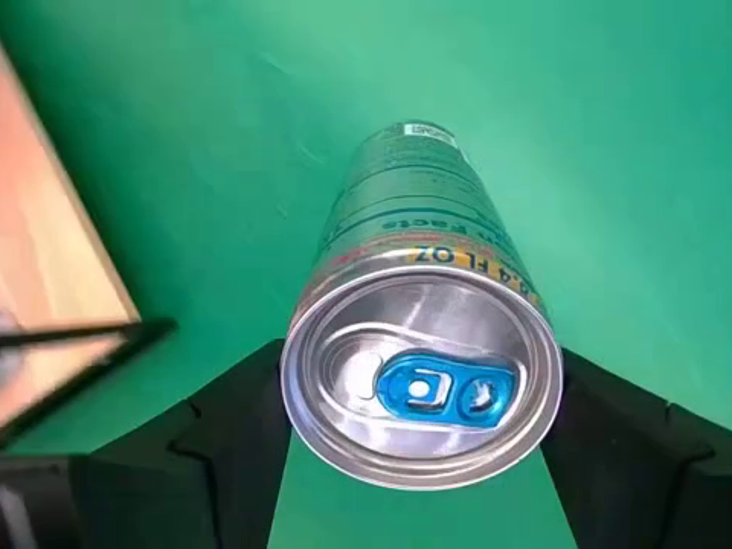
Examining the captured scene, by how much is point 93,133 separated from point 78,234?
102 mm

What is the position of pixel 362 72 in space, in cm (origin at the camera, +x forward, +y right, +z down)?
(33.1, -0.2, -13.5)

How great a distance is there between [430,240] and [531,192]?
23.5cm

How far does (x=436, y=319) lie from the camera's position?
0.276ft

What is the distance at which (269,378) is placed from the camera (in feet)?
0.28

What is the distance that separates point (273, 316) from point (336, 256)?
249mm

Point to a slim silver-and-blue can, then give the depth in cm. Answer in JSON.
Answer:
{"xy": [417, 343], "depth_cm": 8.6}

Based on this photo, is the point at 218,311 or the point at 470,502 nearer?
the point at 470,502

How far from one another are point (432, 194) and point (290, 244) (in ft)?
0.78

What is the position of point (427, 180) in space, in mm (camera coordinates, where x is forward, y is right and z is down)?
(116, 15, -22)

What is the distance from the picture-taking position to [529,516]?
0.927 ft

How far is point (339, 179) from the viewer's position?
1.080ft

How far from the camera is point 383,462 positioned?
91mm

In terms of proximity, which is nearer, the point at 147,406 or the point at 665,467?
the point at 665,467

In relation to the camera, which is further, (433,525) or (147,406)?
(147,406)

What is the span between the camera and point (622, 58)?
292 mm

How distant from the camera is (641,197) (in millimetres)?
283

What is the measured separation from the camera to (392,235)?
89 millimetres
